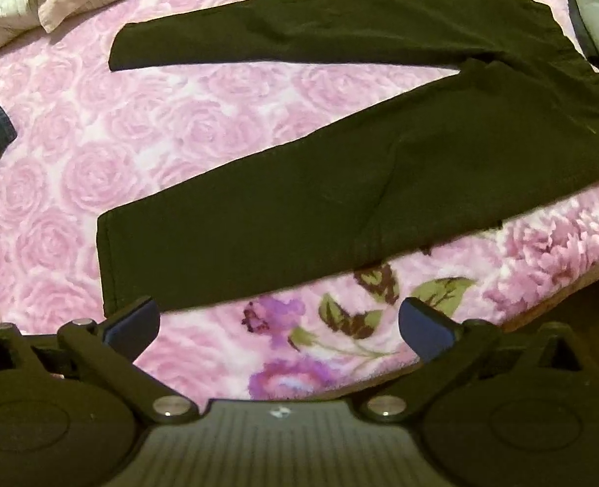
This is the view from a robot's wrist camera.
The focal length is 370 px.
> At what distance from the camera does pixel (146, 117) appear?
The camera is 0.499 m from pixel (146, 117).
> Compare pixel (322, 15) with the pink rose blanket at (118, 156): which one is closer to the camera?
The pink rose blanket at (118, 156), by the look of it.
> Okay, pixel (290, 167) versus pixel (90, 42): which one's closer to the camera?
Pixel (290, 167).
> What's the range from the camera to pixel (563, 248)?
About 0.392 m.
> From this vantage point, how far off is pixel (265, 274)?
That's 0.398 m.
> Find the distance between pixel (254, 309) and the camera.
The camera is 0.387 m from pixel (254, 309).
